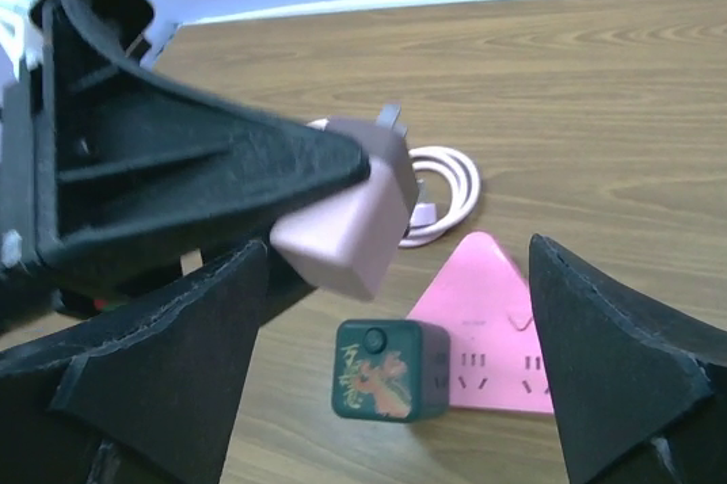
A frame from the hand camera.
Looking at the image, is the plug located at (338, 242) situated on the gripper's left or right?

Left

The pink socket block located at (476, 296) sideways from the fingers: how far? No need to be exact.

5cm to the right

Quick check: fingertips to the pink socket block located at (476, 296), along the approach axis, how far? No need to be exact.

9cm

